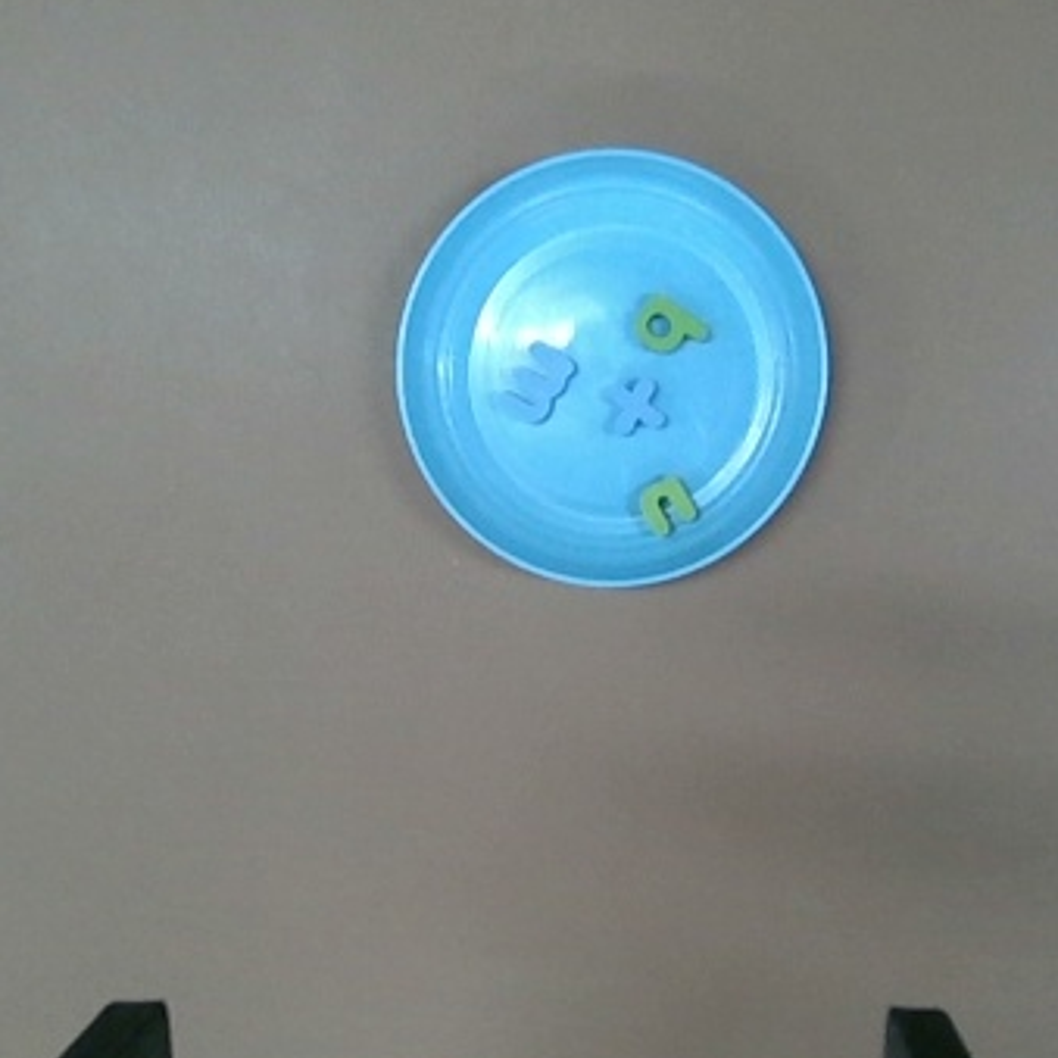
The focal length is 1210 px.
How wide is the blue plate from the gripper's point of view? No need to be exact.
Roughly 200 mm
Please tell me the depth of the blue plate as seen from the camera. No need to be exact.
Roughly 564 mm
